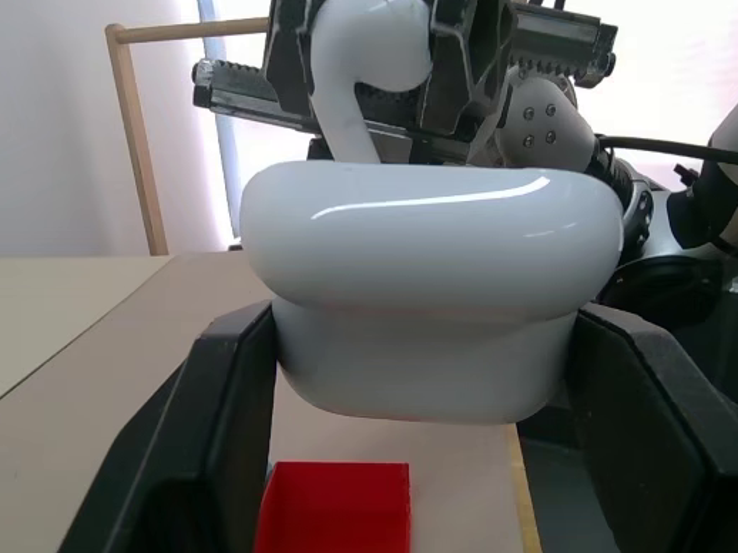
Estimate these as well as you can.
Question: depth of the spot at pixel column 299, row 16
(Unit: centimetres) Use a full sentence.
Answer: The depth of the spot at pixel column 299, row 16 is 9.2 cm.

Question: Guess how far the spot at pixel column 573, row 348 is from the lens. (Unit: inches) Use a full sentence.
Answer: Along the camera's viewing axis, the spot at pixel column 573, row 348 is 3.6 in out.

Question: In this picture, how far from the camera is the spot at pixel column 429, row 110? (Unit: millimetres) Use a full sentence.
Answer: Relative to the camera, the spot at pixel column 429, row 110 sits at a depth of 111 mm.

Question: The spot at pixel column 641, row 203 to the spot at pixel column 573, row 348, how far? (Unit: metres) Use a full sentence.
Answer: From the spot at pixel column 641, row 203 to the spot at pixel column 573, row 348 it is 0.269 m.

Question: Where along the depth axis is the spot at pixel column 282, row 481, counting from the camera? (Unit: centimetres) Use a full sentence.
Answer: The estimated depth of the spot at pixel column 282, row 481 from the camera is 29.3 cm.

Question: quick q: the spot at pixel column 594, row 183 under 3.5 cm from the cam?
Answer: no

